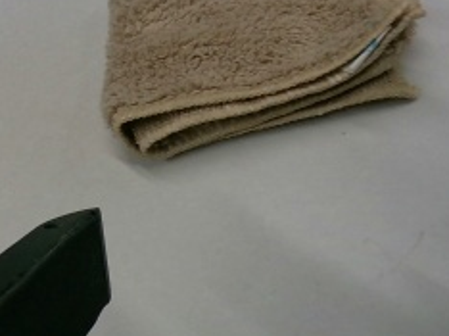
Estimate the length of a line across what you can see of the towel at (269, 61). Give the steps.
Physical span ≈ 12.1 cm
Edge pixels: (108, 61), (398, 61)
Apparent span = 398 - 108 = 290 px
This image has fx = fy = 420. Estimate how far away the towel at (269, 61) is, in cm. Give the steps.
Distance = focal length * physical span / apparent span = 420 * 12.1 / 290 = 17.5 cm
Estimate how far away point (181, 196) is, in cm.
15.9
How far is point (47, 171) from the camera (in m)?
0.178
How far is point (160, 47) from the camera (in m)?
0.176
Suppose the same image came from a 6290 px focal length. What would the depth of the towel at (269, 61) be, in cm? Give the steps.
Distance = focal length * physical span / apparent span = 6290 * 12.1 / 290 = 262.4 cm
